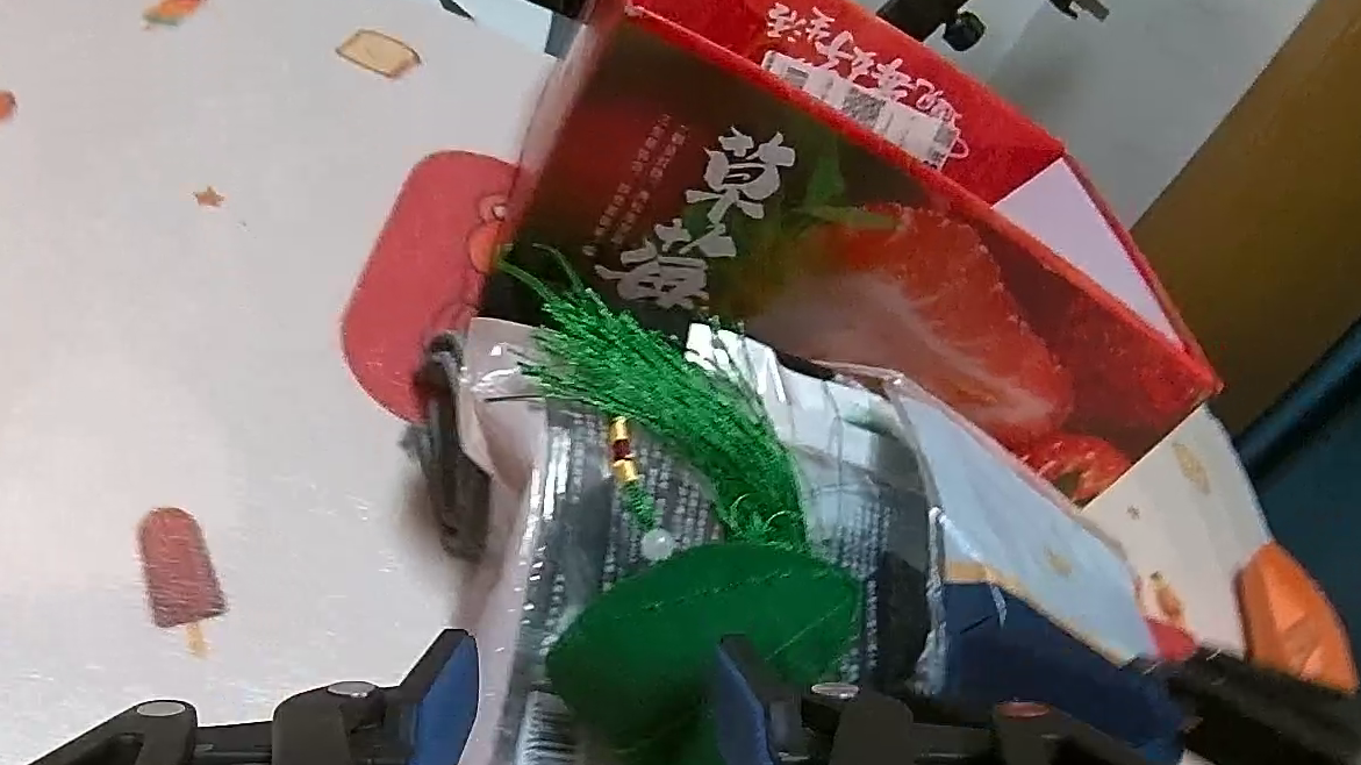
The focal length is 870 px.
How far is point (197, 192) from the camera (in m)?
0.297
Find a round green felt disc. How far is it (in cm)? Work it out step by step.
Pixel: (629, 666)
Endpoints: (613, 745), (803, 554)
Apparent size = sqrt((803 - 613)^2 + (745 - 554)^2) = 269 px
Real size ≈ 5.3 cm
Depth = focal length * real size / apparent size = 870 * 5.3 / 269 = 17.1 cm
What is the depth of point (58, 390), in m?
0.224
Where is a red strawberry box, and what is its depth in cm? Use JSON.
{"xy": [738, 147], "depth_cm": 26.7}
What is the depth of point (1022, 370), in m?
0.316
